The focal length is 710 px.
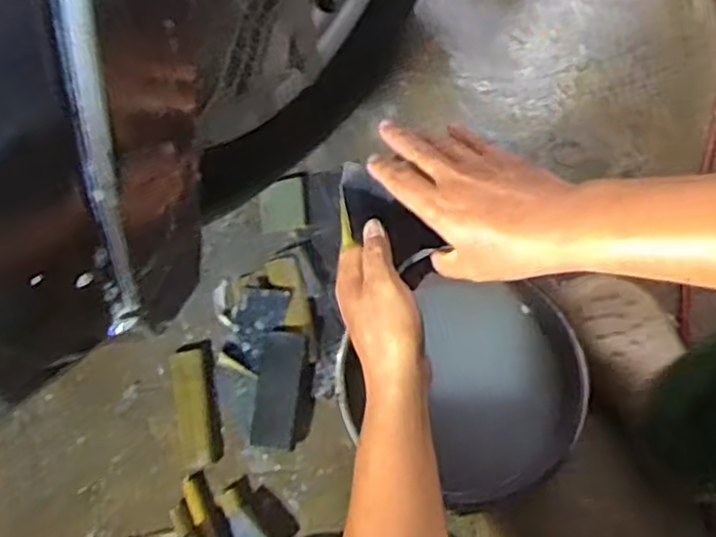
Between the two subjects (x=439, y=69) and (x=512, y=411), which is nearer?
(x=512, y=411)

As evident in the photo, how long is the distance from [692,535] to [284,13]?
75.0cm

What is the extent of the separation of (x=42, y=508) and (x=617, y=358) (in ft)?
2.46

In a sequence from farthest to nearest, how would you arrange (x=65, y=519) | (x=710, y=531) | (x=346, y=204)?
(x=65, y=519)
(x=710, y=531)
(x=346, y=204)

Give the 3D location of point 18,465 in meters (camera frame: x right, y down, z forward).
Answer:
(-0.444, 0.257, 0.932)

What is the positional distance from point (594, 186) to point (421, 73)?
2.107ft

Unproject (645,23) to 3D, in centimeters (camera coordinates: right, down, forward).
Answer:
(42.4, -36.2, 105.4)

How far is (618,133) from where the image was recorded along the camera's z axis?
3.270 feet

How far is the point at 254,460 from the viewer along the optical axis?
35.00 inches

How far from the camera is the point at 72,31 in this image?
256mm

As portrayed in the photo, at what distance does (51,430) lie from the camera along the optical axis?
0.92 meters

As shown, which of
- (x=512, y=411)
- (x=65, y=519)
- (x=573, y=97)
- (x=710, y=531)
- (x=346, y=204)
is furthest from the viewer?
(x=573, y=97)

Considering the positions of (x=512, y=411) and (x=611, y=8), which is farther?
(x=611, y=8)

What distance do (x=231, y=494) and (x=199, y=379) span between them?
0.498 ft

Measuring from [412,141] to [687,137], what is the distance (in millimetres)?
600

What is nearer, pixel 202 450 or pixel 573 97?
pixel 202 450

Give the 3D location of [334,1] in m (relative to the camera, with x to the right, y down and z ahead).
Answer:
(-0.029, -0.334, 0.893)

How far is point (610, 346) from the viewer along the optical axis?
81.4cm

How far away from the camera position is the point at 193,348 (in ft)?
3.05

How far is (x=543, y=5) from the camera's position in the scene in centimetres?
107.7

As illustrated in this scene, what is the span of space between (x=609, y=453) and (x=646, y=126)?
0.45 m

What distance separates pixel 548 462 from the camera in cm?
64.3

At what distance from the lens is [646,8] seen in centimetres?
106.3
